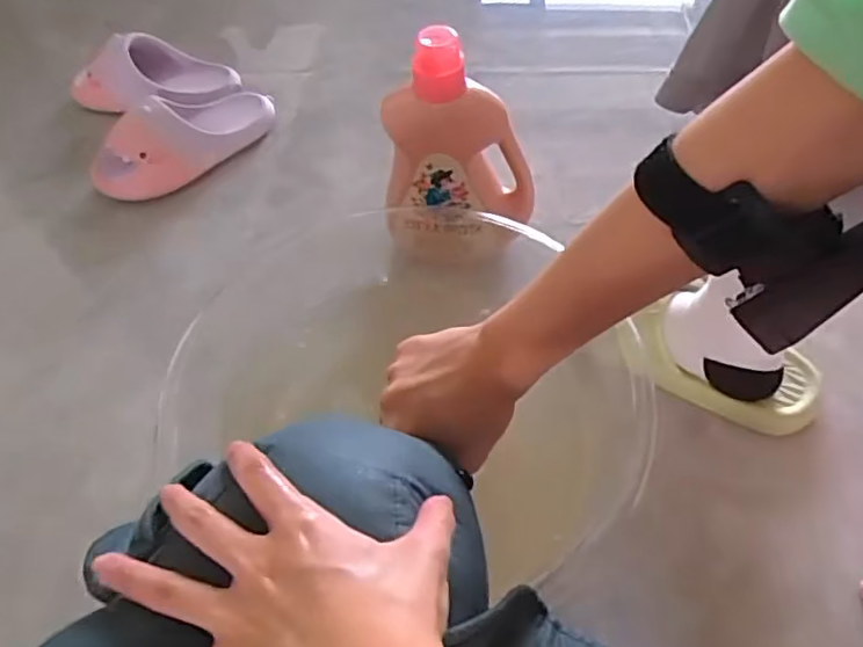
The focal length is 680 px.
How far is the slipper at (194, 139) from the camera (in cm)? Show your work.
Opposite edges: (98, 191), (256, 92)
Physical size parallel to the image plane ≈ 22.3 cm
Size in pixels = √((256 − 98)² + (191 − 92)²) = 186 px
Distance = focal length × physical size ÷ size in pixels = 680 × 22.3 ÷ 186 = 81.5 cm
